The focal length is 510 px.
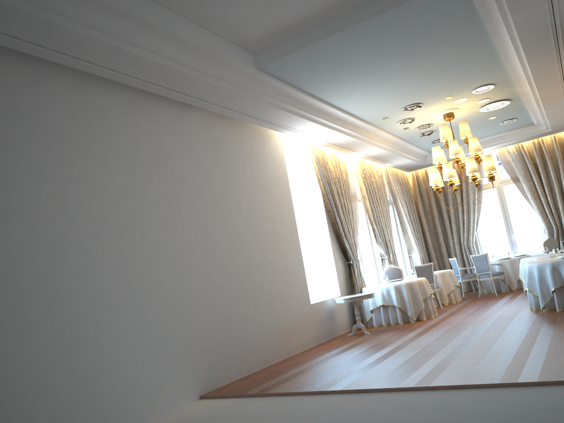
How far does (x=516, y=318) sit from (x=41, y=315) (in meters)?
7.32

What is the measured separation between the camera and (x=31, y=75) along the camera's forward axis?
551cm

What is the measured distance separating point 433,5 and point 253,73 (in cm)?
256

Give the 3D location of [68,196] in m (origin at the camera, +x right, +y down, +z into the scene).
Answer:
(-2.35, -0.17, 5.57)

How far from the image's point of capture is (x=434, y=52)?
782 cm

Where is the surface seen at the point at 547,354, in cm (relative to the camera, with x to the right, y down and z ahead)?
(292, 157, 557)

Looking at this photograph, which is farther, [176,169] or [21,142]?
[176,169]

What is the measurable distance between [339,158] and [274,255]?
13.8 ft

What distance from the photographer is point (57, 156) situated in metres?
5.56

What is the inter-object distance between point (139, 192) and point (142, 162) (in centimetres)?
44

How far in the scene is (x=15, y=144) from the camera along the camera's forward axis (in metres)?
5.16

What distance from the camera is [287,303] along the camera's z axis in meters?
8.95

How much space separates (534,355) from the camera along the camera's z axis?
18.5 feet

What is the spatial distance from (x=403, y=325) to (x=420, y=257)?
532 centimetres

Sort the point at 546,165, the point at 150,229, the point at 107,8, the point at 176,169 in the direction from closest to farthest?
the point at 107,8 → the point at 150,229 → the point at 176,169 → the point at 546,165

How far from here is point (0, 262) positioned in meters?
4.76

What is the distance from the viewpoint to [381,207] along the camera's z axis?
13729mm

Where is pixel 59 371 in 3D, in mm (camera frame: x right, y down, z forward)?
(-2220, 1596, 5032)

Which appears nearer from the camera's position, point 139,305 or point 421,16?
point 139,305

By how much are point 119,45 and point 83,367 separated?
3.45 m

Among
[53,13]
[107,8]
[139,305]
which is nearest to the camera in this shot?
[53,13]

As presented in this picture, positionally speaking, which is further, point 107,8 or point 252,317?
point 252,317

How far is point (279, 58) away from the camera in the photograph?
7.07 meters
